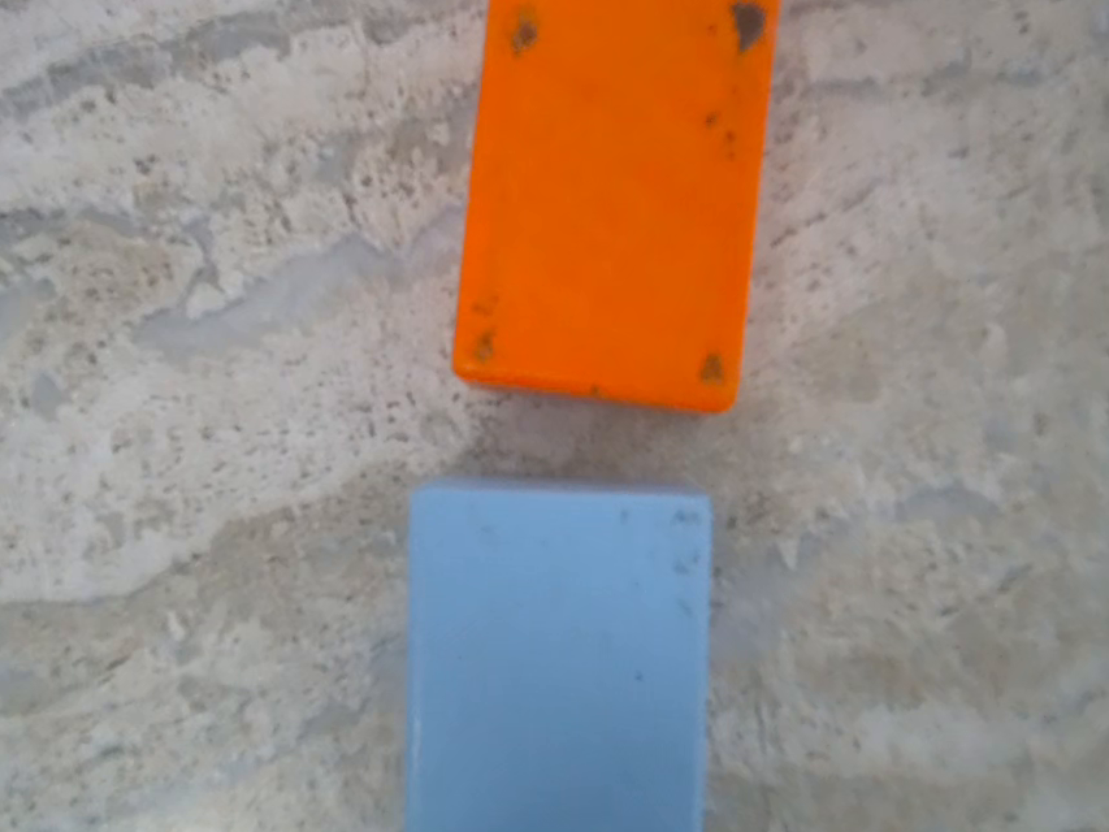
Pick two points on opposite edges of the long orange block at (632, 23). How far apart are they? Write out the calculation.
Real span ≈ 2.9 cm
Endpoints: (489, 7), (776, 39)
Span in pixels = √((776 - 489)² + (39 - 7)²) = 289 px
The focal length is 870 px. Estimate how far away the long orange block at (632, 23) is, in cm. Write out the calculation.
Distance from the camera = focal length · real span / span in pixels = 870 · 2.9 / 289 = 8.7 cm
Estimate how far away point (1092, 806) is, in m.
0.10
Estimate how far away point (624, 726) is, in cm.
8.5
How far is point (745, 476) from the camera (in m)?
0.10
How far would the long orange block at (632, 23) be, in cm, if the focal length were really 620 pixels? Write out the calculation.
Distance from the camera = focal length · real span / span in pixels = 620 · 2.9 / 289 = 6.2 cm
